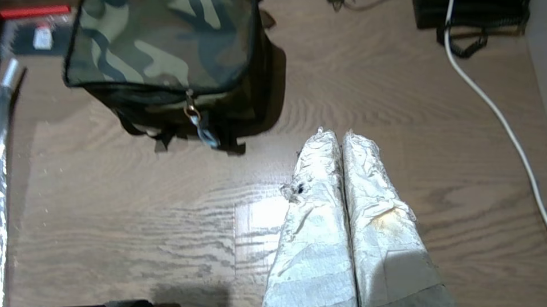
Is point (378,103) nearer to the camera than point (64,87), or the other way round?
Point (64,87) and point (378,103) differ in depth, and the closer of them is point (378,103).
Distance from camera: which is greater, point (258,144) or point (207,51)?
Of point (258,144) and point (207,51), the one sitting further away is point (258,144).
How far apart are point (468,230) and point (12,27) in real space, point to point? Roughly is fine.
Point (468,230) and point (12,27) are 42 inches apart.
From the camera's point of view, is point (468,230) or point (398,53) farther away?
Between point (398,53) and point (468,230), the one lying at greater depth is point (398,53).
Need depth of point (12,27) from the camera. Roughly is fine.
The depth of point (12,27) is 36 inches.
